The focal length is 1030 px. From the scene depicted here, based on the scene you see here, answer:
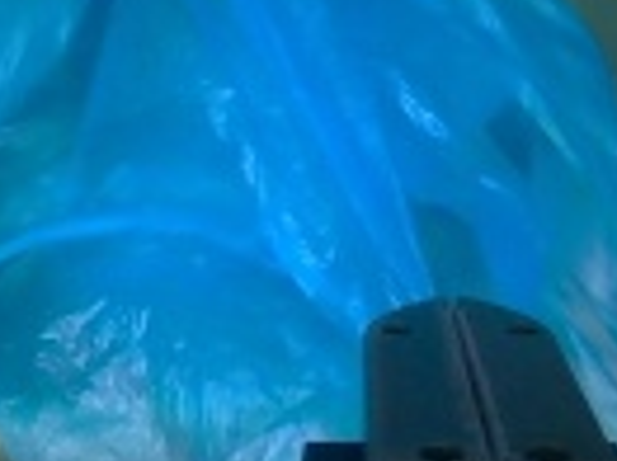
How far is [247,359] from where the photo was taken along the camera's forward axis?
13.4cm

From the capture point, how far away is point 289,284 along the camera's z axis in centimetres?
14.7

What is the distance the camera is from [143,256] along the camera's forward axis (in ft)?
0.496

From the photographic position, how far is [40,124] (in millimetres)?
168

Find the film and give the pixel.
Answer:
(247, 82)

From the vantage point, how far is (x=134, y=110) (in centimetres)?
17.0

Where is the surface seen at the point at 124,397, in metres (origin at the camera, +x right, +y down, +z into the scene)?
(-0.023, 0.021, 0.128)

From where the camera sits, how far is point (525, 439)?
80mm

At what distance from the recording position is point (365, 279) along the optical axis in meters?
0.145

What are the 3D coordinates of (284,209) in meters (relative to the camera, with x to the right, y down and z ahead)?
(-0.003, -0.003, 0.157)

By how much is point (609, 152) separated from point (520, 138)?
1.3 centimetres

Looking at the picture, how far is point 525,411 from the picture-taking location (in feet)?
0.278
